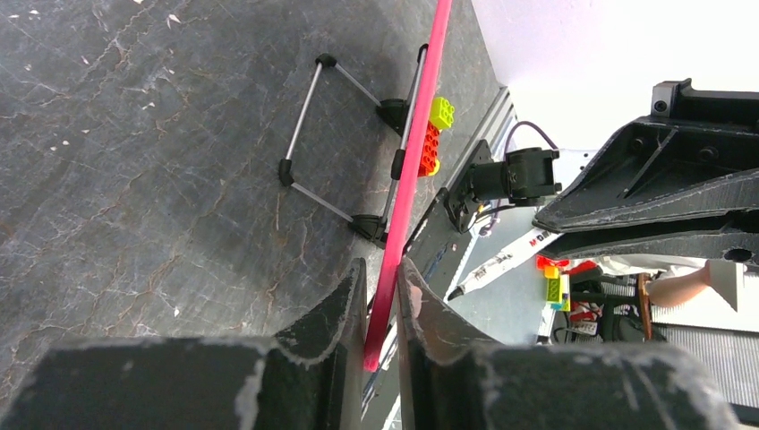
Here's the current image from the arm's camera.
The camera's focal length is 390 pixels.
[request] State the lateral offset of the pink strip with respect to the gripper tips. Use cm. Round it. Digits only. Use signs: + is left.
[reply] -2
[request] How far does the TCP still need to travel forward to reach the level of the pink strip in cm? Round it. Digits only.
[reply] 6
